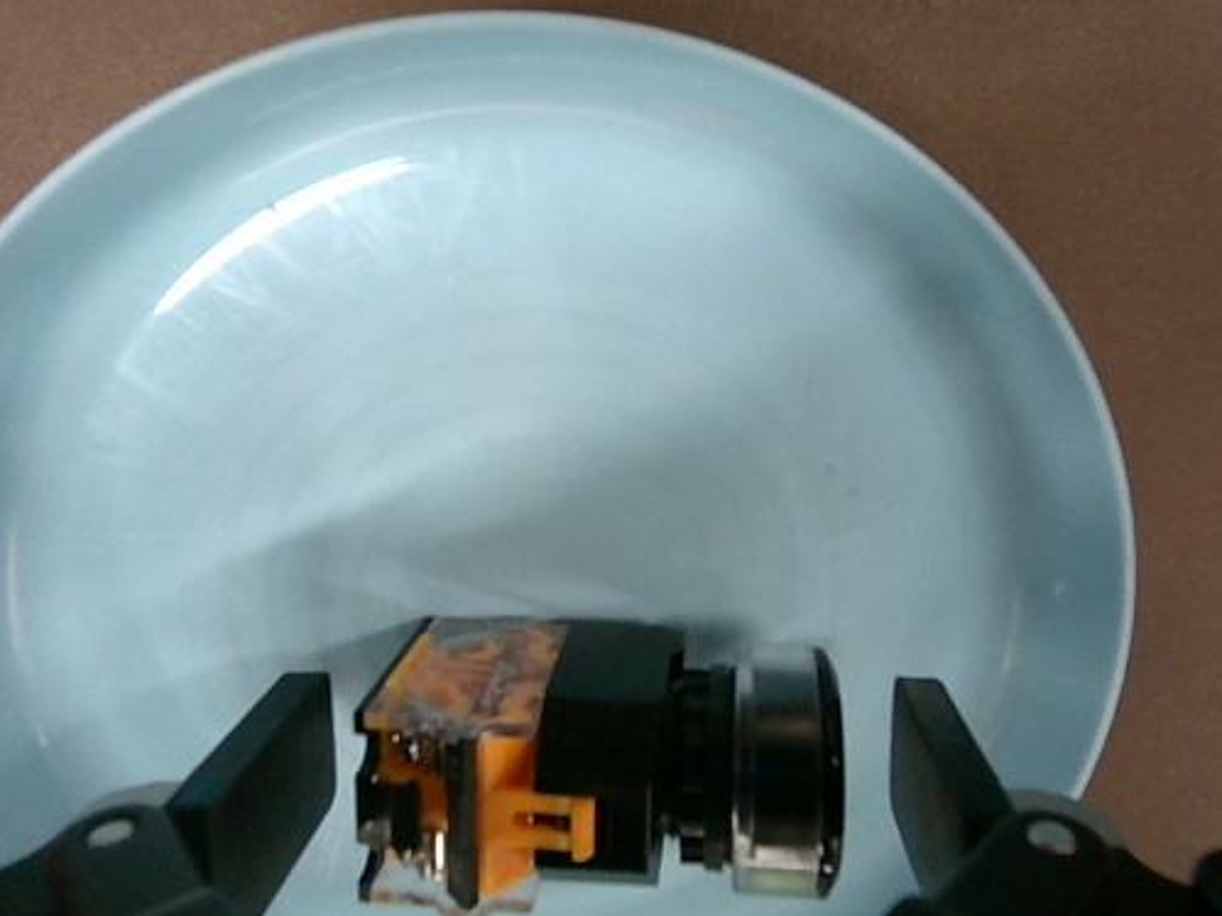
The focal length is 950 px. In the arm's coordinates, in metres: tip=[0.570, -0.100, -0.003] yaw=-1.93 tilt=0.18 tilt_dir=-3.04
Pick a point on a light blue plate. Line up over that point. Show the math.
Light blue plate: at (481, 312)
Spot straight below the gripper: (611, 729)
Offset right in the image ~ -0.016 m
Offset up in the image ~ 0.075 m
Image right, in the arm's axes = (cos(yaw), sin(yaw)) = (cos(-1.93), sin(-1.93)) = (-0.352, -0.936)
Image up, in the arm's axes = (-sin(yaw), cos(yaw)) = (0.936, -0.352)
Move = offset right * image right + offset up * image up = -0.016 * (-0.352, -0.936) + 0.075 * (0.936, -0.352) = (0.076, -0.011) m
Target = tip + move = (0.570, -0.100) + (0.076, -0.011) = (0.646, -0.111) m
Distance to move = sqrt(0.076**2 + (-0.011)**2) = 0.077 m
Lined up before the move (within 0.02 m)? 0.077 >= 0.02, so no
